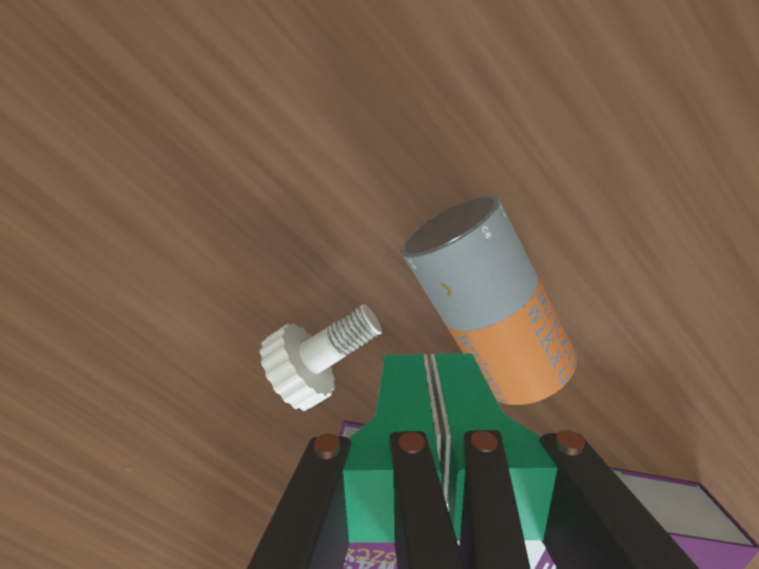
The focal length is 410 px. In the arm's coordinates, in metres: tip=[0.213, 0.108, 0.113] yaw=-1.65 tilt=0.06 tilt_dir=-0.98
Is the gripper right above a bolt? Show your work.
Bolt: at (309, 358)
Going straight down, the gripper lands at: (408, 307)
Offset right in the image ≈ -0.035 m
Offset up in the image ≈ -0.008 m
Image right, in the arm's axes = (cos(yaw), sin(yaw)) = (cos(-1.65), sin(-1.65)) = (-0.079, -0.997)
Image up, in the arm's axes = (-sin(yaw), cos(yaw)) = (0.997, -0.079)
Move = offset right × image right + offset up × image up = -0.035 × (-0.079, -0.997) + (-0.008) × (0.997, -0.079) = (-0.005, 0.036) m
Target = tip + move = (0.213, 0.108) + (-0.005, 0.036) = (0.208, 0.144) m
Distance to move = √((-0.005)² + 0.036²) = 0.036 m
Lined up (within 0.02 m)? 0.036 ≥ 0.02, so no
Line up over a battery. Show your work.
Battery: at (492, 299)
Going straight down, the gripper lands at: (408, 307)
Offset right in the image ≈ 0.020 m
Offset up in the image ≈ 0.017 m
Image right, in the arm's axes = (cos(yaw), sin(yaw)) = (cos(-1.65), sin(-1.65)) = (-0.079, -0.997)
Image up, in the arm's axes = (-sin(yaw), cos(yaw)) = (0.997, -0.079)
Move = offset right × image right + offset up × image up = 0.020 × (-0.079, -0.997) + 0.017 × (0.997, -0.079) = (0.015, -0.021) m
Target = tip + move = (0.213, 0.108) + (0.015, -0.021) = (0.228, 0.087) m
Distance to move = √(0.015² + (-0.021)²) = 0.026 m
Lined up to begin with (within 0.02 m)? 0.026 ≥ 0.02, so no
